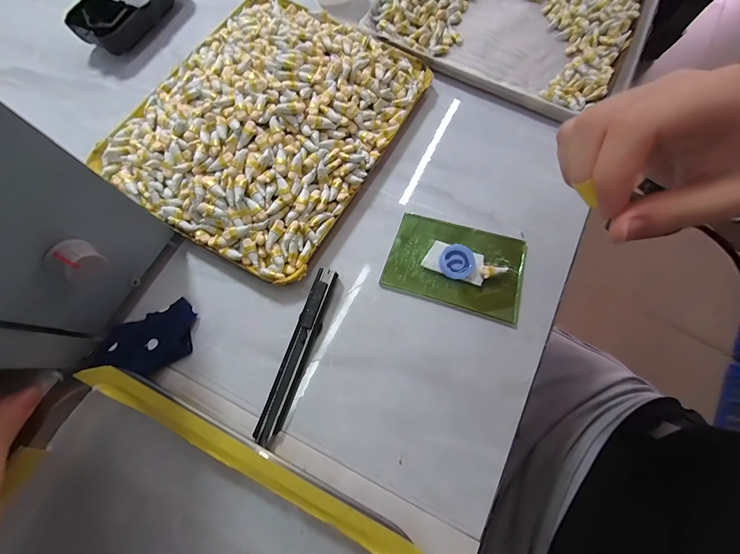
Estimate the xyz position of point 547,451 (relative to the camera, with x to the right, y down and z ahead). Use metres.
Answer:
(0.186, 0.183, 0.327)

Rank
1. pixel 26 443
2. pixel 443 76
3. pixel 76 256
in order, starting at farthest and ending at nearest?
pixel 443 76 → pixel 26 443 → pixel 76 256

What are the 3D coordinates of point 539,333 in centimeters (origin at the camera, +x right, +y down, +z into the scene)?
(12.7, 4.2, 23.3)

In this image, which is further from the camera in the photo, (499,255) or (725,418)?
(725,418)

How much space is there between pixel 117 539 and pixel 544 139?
435 millimetres

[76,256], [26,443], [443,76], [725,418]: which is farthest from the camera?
[725,418]

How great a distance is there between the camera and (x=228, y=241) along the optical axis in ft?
0.754

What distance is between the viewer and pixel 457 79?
29.6 cm

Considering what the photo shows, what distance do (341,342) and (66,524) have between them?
0.646 feet

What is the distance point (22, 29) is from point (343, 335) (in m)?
0.434

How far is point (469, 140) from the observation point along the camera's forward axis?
28.2cm

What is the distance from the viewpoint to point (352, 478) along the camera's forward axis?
0.204 metres

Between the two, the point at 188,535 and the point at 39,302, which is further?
the point at 188,535

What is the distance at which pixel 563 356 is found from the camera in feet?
1.284

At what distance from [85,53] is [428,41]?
32.6 cm

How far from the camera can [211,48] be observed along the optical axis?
0.907ft

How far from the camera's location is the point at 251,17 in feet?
0.965

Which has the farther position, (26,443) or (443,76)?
(443,76)

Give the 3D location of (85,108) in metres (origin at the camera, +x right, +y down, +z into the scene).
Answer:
(-0.259, -0.153, 0.283)

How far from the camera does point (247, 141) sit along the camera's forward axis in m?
0.235

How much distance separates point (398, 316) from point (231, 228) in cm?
14.0

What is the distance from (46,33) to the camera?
300mm

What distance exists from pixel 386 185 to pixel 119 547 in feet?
1.004
